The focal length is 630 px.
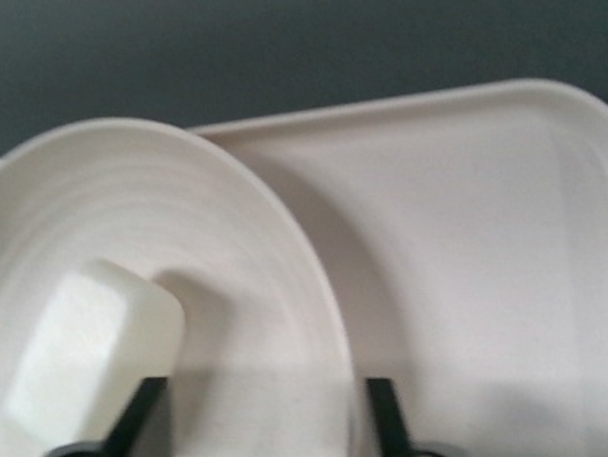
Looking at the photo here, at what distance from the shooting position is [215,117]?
0.818 ft

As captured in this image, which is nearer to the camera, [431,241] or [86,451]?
[86,451]

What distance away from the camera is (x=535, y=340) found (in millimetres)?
199

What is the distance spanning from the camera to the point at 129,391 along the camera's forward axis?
8.89 inches

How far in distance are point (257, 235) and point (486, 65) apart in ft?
0.332

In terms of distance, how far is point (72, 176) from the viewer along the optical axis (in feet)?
0.875

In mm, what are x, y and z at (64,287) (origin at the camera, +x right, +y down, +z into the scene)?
(-88, 22, 232)

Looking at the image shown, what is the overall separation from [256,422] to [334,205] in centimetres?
8.3

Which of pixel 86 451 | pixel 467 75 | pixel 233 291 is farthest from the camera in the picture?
pixel 233 291

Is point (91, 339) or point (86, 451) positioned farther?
point (91, 339)

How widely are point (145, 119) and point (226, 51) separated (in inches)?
1.78

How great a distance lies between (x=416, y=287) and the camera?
21.3 centimetres

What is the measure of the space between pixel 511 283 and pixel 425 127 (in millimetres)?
59

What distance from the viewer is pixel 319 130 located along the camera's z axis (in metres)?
0.230

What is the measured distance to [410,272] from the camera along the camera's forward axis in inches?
8.45

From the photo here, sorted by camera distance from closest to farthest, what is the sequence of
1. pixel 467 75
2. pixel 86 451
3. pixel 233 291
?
pixel 86 451
pixel 467 75
pixel 233 291

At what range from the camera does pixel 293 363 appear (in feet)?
0.745

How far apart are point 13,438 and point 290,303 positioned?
0.139m

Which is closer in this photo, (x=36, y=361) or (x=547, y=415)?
(x=547, y=415)

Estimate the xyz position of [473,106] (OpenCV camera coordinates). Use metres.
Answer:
(0.057, -0.041, 0.209)

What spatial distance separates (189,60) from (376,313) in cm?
12.8

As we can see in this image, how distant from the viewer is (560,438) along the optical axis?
195 millimetres

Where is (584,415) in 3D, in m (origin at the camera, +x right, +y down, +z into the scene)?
(0.084, 0.056, 0.193)
